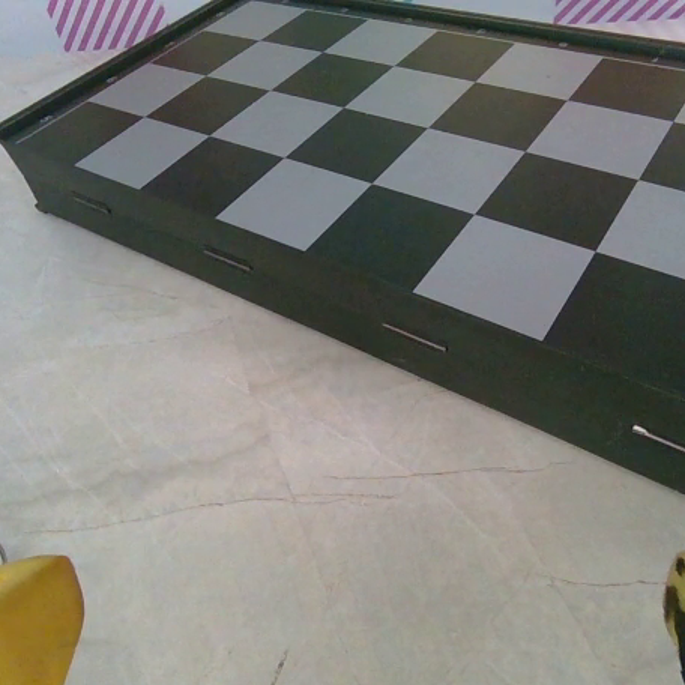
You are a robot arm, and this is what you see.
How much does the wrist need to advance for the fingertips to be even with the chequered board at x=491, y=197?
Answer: 0.133 m
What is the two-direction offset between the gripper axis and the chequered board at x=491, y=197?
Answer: Right 0.041 m / up 0.035 m
